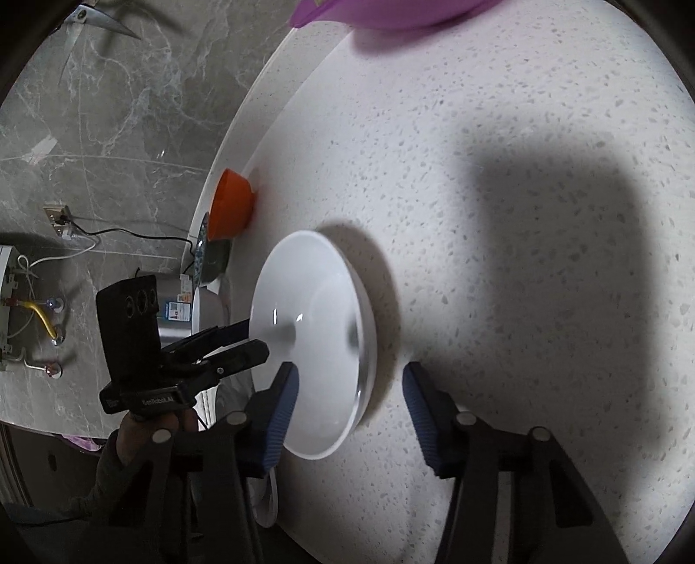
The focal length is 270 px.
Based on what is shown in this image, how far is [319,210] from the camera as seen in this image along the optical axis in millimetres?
205

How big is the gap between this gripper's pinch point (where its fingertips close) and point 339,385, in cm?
3.8

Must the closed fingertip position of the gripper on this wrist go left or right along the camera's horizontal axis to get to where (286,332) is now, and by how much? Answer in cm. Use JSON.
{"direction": "left", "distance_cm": 5.1}

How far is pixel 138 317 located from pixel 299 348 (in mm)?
133

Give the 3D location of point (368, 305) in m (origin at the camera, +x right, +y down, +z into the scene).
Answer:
(0.011, 0.004, 0.138)

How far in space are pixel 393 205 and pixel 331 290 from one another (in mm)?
67

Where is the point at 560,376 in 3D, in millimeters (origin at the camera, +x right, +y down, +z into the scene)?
(79, 29, 72)

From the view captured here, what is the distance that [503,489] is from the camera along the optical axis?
78mm

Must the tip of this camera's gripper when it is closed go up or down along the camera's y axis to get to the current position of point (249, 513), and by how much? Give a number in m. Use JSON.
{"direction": "down", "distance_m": 0.018}

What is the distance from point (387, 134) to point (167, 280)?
23.09 inches

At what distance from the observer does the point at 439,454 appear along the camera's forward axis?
0.218ft

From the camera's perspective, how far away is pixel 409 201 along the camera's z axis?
0.135 m

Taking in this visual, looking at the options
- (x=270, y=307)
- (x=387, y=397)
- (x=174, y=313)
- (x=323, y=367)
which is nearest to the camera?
(x=387, y=397)

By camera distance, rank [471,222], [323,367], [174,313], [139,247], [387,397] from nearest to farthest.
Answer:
[471,222] < [387,397] < [323,367] < [174,313] < [139,247]

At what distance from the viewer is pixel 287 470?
22.3 cm

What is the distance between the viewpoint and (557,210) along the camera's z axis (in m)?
0.075

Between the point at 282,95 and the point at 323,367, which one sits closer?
the point at 323,367

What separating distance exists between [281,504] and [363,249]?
11.64 inches

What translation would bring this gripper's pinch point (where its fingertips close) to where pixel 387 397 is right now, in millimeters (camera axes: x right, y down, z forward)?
(21, 18, 9)

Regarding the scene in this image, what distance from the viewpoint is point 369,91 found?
16.6 cm

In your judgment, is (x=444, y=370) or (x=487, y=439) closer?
(x=487, y=439)

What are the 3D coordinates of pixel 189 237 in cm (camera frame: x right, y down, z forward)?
(-43.3, -16.6, 62.0)

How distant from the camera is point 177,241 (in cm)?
64.2

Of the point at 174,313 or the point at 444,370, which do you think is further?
the point at 174,313

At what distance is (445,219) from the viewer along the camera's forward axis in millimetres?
117

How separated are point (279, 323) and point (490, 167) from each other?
0.604ft

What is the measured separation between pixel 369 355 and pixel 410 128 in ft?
0.443
